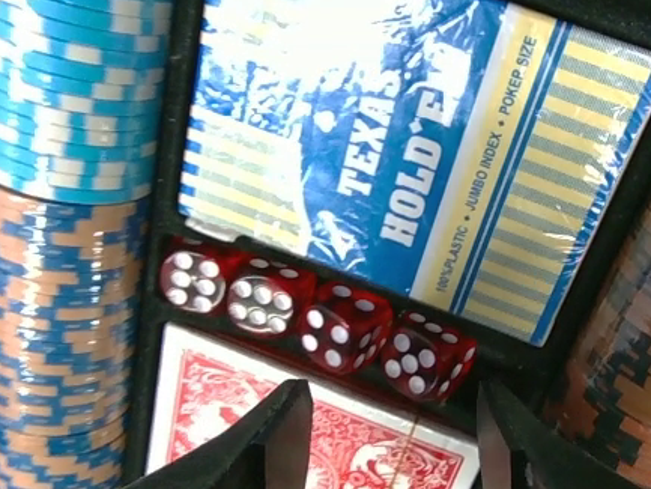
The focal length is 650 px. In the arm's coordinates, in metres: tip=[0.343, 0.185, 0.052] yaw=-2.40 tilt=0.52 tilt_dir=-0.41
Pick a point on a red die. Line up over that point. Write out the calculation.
Red die: at (343, 327)
Where the gripper would land: (407, 375)
Error right in the image ≈ -0.017 m
Error up in the image ≈ 0.010 m
Image right, in the arm's axes = (cos(yaw), sin(yaw)) = (cos(-2.40), sin(-2.40)) = (-0.737, -0.675)
Image up, in the arm's axes = (-sin(yaw), cos(yaw)) = (0.675, -0.737)
Move = error right × image right + error up × image up = -0.017 × (-0.737, -0.675) + 0.010 × (0.675, -0.737) = (0.019, 0.004) m
Target = tip + move = (0.343, 0.185) + (0.019, 0.004) = (0.362, 0.189) m
Distance to move = √(0.019² + 0.004²) = 0.019 m
Lined up already (within 0.02 m)? 0.019 < 0.02, so yes
